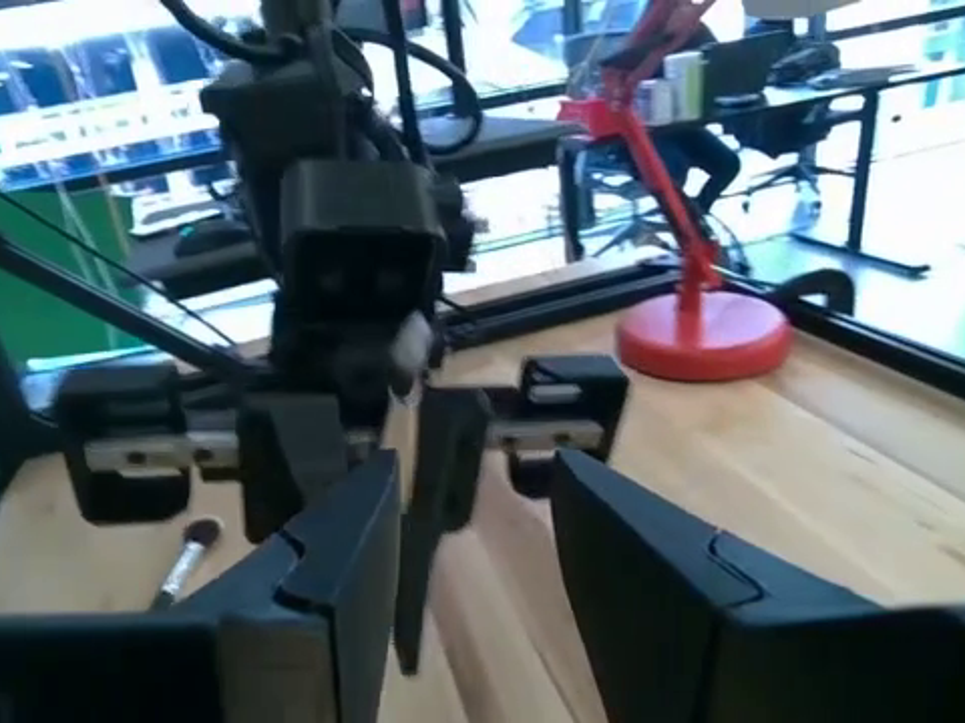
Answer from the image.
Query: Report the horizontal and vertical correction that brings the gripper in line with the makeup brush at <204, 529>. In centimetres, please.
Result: left: 16.6, down: 21.4
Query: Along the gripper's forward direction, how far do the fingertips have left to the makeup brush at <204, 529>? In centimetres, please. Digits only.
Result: 28.8
